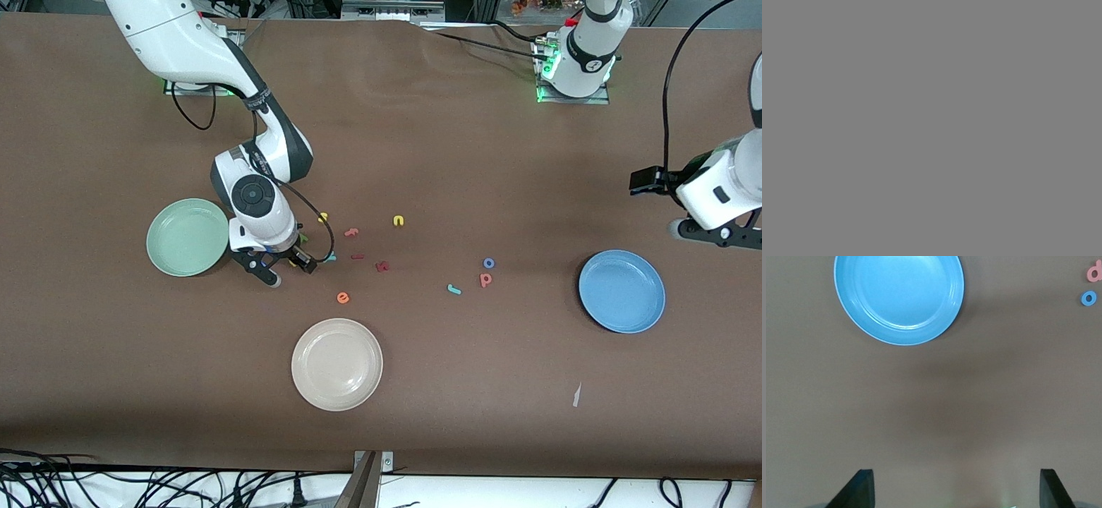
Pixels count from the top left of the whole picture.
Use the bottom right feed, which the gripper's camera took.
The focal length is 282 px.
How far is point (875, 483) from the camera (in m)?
0.617
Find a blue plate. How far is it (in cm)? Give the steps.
Pixel: (899, 278)
Opposite edges: (833, 278), (963, 278)
Size in pixels = 963 - 833 = 130 px
True size: about 19.7 cm
Depth = focal length * true size / size in pixels = 282 * 19.7 / 130 = 42.7 cm
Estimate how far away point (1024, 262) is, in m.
0.448
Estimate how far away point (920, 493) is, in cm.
63.1
